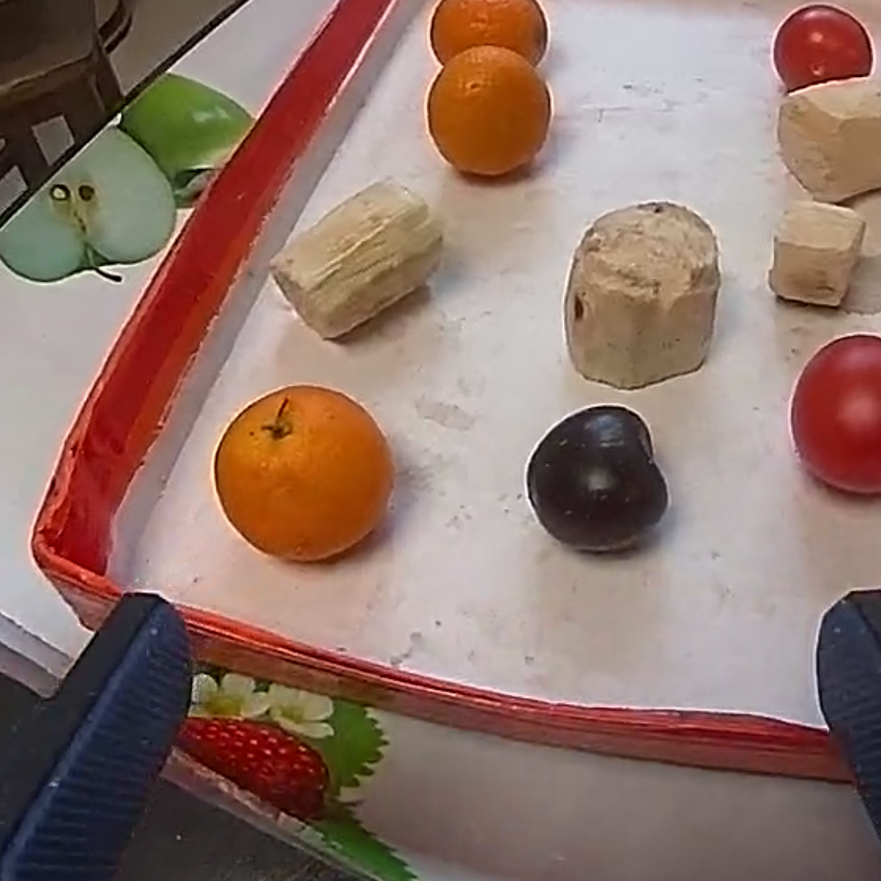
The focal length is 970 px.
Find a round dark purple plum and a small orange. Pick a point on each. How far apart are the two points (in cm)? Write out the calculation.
Round dark purple plum: pixel (598, 495), depth ~ 17.9 cm
Small orange: pixel (300, 467), depth ~ 17.8 cm
Gap in the image plane ~ 5.6 cm
Depth gap = 17.9 - 17.8 = 0.1 cm
Distance = sqrt(gap in the image plane**2 + depth gap**2) = sqrt(5.6**2 + 0.1**2) = 5.6 cm
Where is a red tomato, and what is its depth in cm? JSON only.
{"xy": [869, 402], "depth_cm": 18.0}
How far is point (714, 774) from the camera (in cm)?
15.9
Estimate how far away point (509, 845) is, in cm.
15.2
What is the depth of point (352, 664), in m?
0.150
